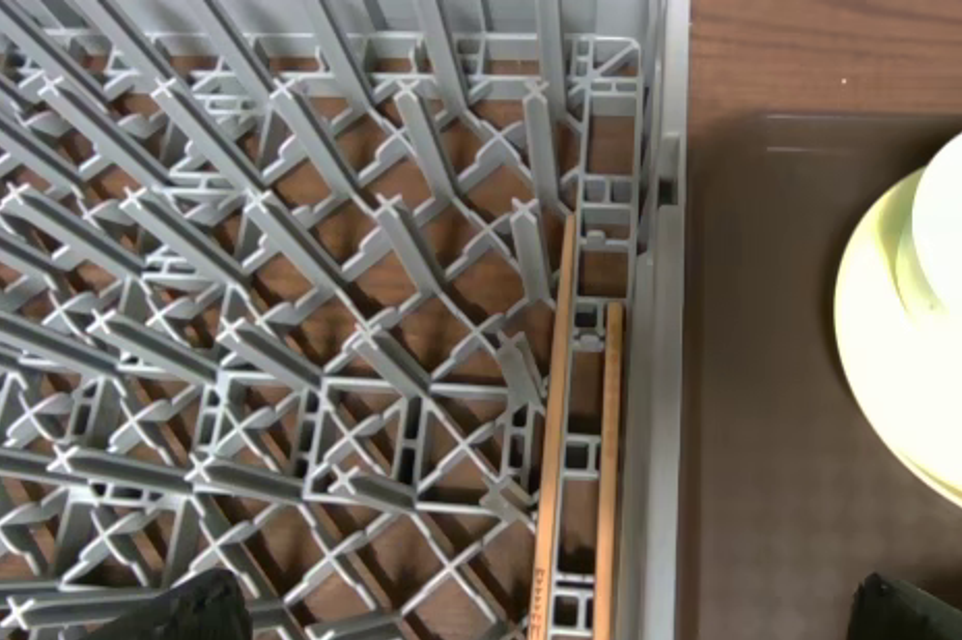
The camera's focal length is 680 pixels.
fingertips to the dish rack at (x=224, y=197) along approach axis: 11.6 inches
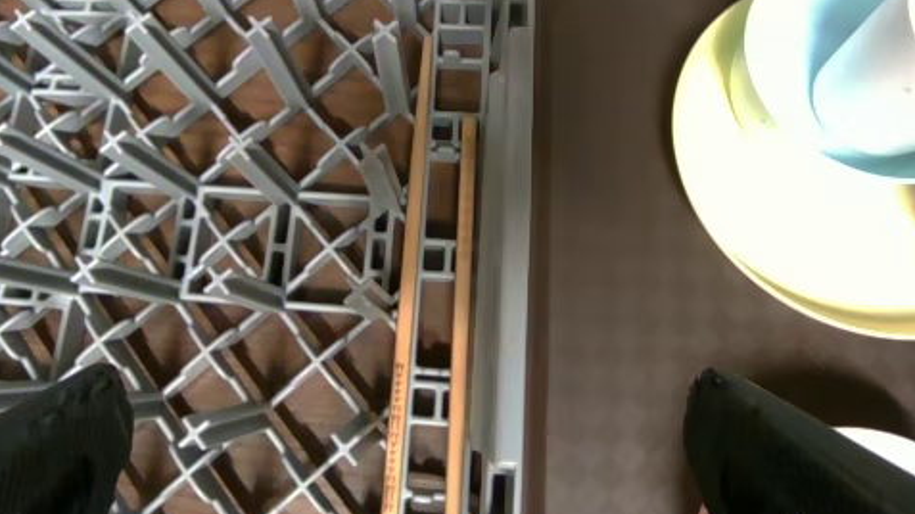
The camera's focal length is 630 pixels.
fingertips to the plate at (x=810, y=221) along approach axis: 7.7 inches
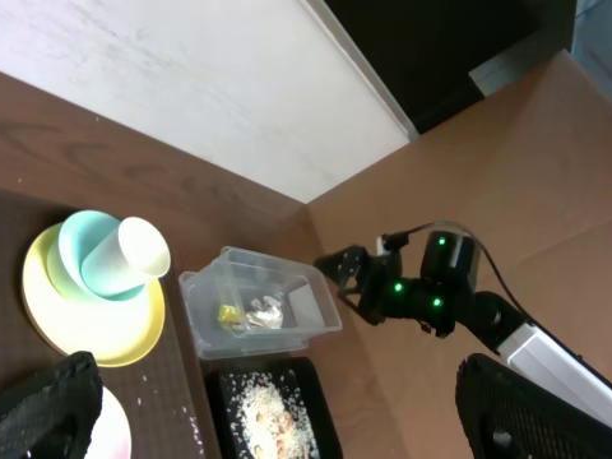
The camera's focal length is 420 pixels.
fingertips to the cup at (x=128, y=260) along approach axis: 12.4 inches
